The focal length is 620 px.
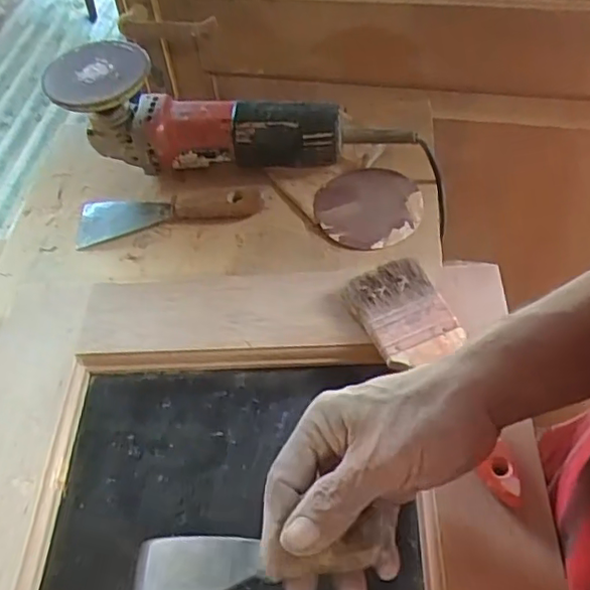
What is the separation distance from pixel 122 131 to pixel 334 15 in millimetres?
336

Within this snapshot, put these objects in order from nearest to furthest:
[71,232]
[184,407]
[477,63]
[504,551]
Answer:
[504,551] → [184,407] → [71,232] → [477,63]

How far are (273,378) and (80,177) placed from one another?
34.7 centimetres

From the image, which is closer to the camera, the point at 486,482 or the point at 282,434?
the point at 486,482

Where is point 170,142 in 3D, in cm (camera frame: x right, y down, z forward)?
(-11.8, -14.5, 59.1)

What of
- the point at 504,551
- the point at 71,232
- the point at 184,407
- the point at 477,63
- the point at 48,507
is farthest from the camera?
the point at 477,63

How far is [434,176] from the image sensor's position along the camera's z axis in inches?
22.89

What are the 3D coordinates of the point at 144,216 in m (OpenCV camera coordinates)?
(-0.147, -0.076, 0.605)

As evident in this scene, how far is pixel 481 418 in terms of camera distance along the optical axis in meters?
0.328

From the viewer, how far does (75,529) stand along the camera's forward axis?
0.411 m

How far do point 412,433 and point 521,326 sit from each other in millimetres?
85

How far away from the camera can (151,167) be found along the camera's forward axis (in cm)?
61.4

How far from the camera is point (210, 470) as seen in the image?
1.409 feet

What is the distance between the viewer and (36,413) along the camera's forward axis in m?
0.456

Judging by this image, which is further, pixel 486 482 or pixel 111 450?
pixel 111 450

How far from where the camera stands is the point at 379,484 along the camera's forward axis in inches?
12.07

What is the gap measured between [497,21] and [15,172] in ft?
4.792

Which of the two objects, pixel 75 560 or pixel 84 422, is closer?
pixel 75 560

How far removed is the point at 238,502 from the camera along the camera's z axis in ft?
1.346

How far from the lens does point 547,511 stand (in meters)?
0.371

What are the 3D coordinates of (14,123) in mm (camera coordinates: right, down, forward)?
(-866, -530, 1917)

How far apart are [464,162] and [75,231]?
0.556 m

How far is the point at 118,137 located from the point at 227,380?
10.93 inches
